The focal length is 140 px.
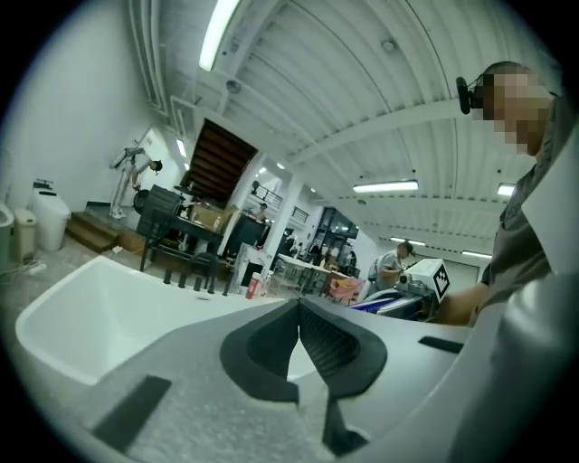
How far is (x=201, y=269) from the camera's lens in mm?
2124

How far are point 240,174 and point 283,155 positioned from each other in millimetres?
1316

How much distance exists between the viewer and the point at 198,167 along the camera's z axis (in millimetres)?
2914

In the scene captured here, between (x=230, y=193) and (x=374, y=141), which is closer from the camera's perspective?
(x=374, y=141)

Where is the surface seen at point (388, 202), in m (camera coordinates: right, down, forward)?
(2.310, -0.727, 2.910)

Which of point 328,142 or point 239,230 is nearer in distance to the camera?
point 328,142

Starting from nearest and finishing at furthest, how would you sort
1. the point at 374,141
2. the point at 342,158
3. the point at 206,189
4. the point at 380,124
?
the point at 380,124 → the point at 374,141 → the point at 342,158 → the point at 206,189

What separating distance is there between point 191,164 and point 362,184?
399.2cm

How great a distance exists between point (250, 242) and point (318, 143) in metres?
2.271

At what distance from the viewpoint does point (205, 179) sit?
3214 mm

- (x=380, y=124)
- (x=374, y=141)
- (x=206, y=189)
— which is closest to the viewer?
(x=380, y=124)

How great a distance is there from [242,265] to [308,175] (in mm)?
2464

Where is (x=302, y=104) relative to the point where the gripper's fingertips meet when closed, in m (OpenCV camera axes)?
(0.114, -1.813, 1.368)

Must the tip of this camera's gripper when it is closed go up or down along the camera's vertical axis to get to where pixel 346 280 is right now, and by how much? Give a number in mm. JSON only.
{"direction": "down", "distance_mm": 1301}

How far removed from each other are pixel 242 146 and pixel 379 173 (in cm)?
290.9

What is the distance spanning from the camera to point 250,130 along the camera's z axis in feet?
7.369

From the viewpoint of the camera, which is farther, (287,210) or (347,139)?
(287,210)

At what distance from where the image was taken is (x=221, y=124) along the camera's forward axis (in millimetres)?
1965

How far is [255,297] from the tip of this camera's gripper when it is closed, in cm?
108.6

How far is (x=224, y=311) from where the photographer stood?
81.7cm

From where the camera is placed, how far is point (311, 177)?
3.193 m

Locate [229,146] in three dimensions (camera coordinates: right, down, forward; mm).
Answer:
(-1413, -1870, 2562)

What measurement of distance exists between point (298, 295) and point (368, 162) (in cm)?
316.0

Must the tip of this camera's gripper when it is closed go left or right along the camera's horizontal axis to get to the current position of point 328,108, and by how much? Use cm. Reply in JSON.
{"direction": "right", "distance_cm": 45.9}

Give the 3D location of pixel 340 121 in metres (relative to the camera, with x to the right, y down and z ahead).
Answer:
(0.658, -1.551, 1.559)

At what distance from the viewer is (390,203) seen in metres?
2.946

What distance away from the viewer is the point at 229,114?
1948mm
